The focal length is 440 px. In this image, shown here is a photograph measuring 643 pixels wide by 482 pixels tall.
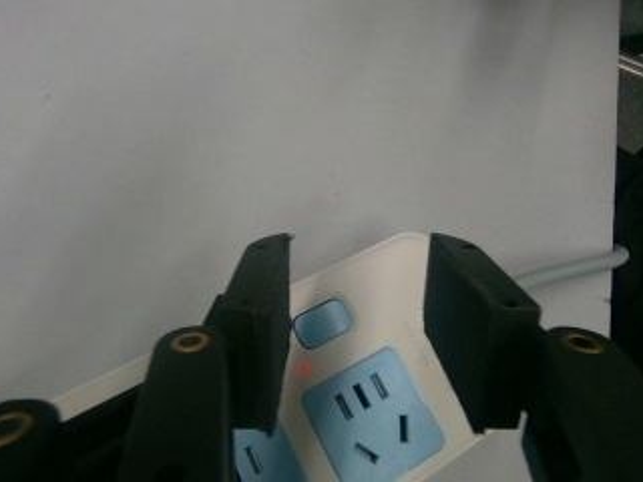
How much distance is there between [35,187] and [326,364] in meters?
0.131

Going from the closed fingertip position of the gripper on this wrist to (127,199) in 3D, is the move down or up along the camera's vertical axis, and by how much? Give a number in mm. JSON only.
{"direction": "up", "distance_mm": 24}

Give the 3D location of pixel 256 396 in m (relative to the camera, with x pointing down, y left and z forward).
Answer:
(0.027, 0.011, 0.075)

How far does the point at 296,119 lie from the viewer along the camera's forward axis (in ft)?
0.645

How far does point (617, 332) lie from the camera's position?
30.2 cm

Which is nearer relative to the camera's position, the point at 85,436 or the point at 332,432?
the point at 85,436

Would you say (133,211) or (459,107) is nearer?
(133,211)

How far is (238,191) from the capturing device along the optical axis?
0.593 ft

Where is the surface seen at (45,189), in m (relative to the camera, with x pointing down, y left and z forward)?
(-0.020, 0.107, 0.168)

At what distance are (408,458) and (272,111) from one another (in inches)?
5.83

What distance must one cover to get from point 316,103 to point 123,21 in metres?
0.096

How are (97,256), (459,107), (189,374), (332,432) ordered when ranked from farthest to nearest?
(459,107), (97,256), (332,432), (189,374)

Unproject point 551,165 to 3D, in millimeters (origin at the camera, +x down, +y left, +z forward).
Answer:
(-37, -112, 212)

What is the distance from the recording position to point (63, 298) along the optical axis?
0.513 feet

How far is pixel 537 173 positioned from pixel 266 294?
178 mm

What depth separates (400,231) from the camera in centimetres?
18.7

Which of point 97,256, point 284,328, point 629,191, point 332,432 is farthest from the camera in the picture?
point 629,191

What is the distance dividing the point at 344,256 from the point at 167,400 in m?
0.127

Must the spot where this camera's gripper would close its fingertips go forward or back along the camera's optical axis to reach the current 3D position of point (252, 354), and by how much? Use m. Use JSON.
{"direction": "back", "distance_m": 0.039}

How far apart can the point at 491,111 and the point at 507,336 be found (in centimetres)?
17.3

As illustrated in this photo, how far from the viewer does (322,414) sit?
0.130m

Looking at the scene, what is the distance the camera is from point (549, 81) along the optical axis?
0.230 metres

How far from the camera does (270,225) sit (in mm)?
178

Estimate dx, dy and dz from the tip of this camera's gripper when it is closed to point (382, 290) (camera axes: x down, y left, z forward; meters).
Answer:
(0.009, -0.011, 0.033)

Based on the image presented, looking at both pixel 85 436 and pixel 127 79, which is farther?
pixel 127 79

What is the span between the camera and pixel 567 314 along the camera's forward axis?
187mm

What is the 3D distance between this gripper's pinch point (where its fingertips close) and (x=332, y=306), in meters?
0.031
